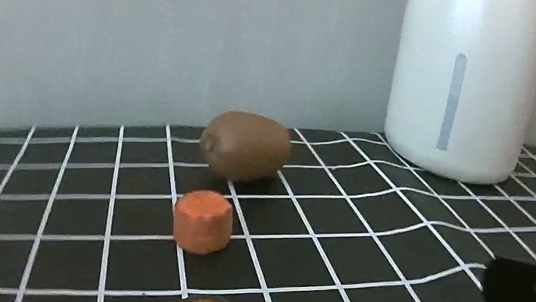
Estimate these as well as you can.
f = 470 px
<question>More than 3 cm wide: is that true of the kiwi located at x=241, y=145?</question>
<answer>Yes</answer>
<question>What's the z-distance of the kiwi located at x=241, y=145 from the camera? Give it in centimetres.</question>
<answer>Roughly 29.5 cm from the viewpoint.</answer>
